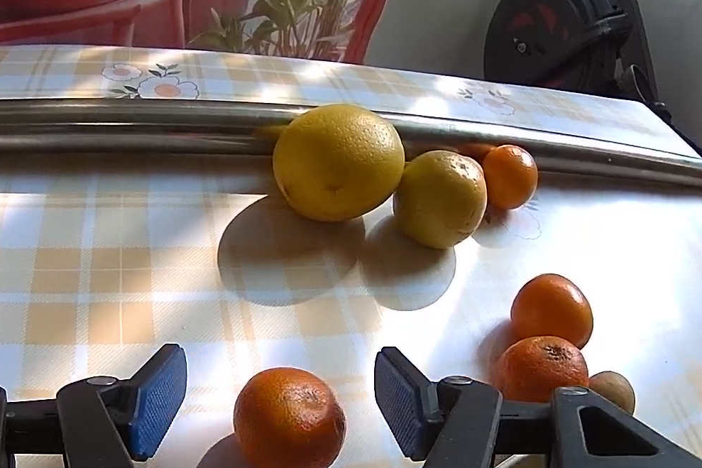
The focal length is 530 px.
Suppose someone insists the yellow fruit at 341,158 is not closer to the camera than the small orange at 289,421. Are they right or wrong?
right

A time-of-flight sensor at the camera times light round trips. Which gives the longer round trip: the yellow fruit at 341,158 or the small orange at 289,421?
the yellow fruit

